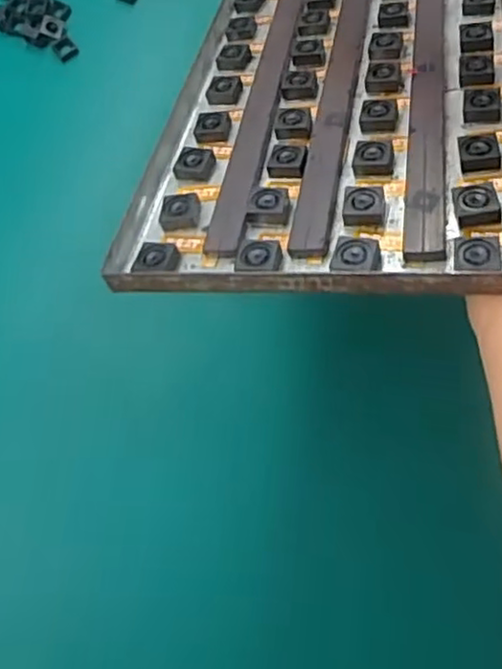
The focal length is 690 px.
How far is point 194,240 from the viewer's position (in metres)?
0.157

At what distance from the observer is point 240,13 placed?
0.681ft

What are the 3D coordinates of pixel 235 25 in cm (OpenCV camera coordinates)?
(-0.5, -9.8, 20.1)

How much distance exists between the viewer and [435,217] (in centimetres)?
13.8

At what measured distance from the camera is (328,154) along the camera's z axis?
0.518ft

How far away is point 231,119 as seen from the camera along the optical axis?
180 millimetres

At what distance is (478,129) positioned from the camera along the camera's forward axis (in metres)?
0.152

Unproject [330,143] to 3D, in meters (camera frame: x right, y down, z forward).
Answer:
(0.020, -0.047, 0.160)

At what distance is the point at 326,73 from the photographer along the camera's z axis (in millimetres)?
178

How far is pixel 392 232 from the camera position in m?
0.143

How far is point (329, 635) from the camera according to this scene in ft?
1.162
